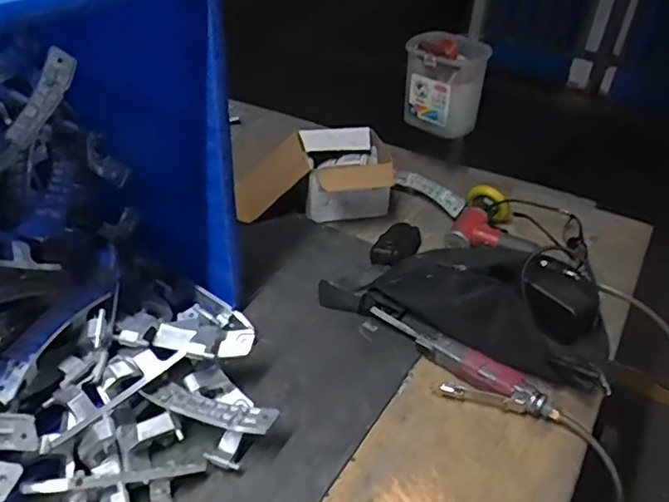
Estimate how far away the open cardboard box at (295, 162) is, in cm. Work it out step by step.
Endpoints: (235, 183), (394, 177)
Actual size ≈ 26.1 cm
Size in the image = √((394 - 235)² + (183 - 177)²) = 159 px
Focal length ≈ 580 px
Distance from the camera = focal length × actual size / size in the image = 580 × 26.1 / 159 = 95.2 cm
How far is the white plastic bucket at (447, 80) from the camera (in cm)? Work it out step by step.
Endpoints: (448, 32), (448, 139)
Actual size ≈ 18.7 cm
Size in the image = 139 - 32 = 107 px
Distance from the camera = focal length × actual size / size in the image = 580 × 18.7 / 107 = 101.4 cm
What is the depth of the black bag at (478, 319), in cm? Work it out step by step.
Endpoints: (374, 279), (605, 371)
Actual size ≈ 31.3 cm
Size in the image = √((605 - 374)² + (371 - 279)²) = 249 px
Distance from the camera = focal length × actual size / size in the image = 580 × 31.3 / 249 = 72.9 cm
